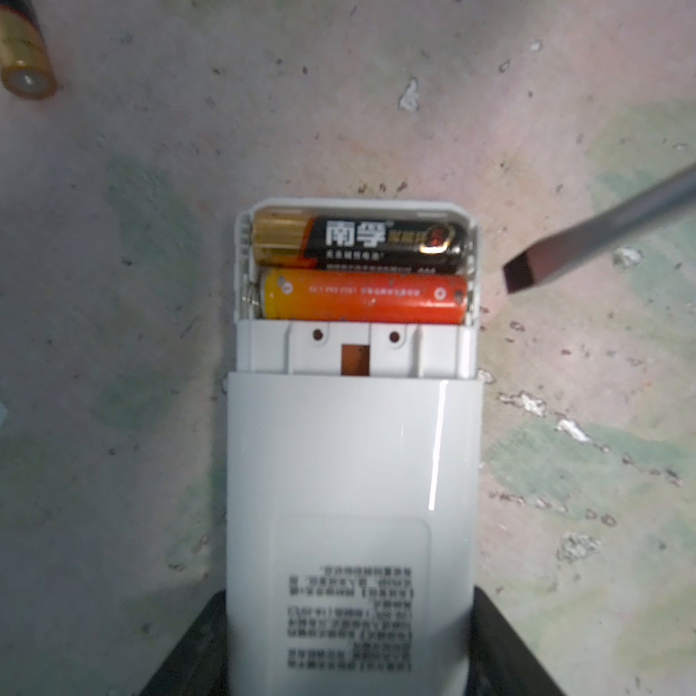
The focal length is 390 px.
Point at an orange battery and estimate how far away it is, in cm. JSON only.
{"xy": [303, 296], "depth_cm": 8.1}
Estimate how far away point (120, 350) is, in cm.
9.6
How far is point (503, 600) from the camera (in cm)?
9.7
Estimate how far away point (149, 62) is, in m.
0.093
